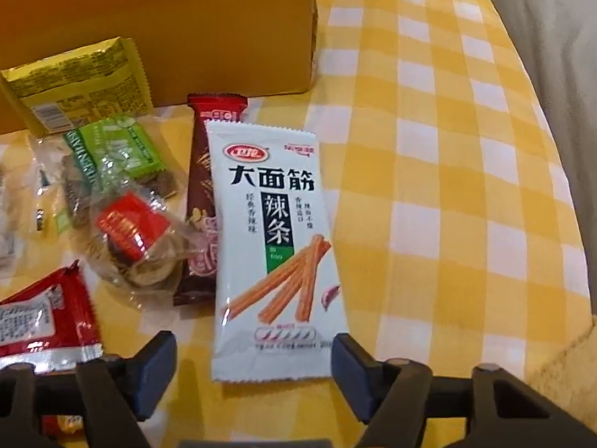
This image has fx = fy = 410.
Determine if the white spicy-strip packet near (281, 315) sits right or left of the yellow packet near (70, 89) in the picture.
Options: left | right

right

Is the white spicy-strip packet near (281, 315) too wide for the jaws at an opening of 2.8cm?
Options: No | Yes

Yes

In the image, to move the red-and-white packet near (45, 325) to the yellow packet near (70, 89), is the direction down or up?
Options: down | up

up

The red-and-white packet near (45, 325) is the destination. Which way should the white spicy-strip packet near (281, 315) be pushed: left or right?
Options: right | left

left

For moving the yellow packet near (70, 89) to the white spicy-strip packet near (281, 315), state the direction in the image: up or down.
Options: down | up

down

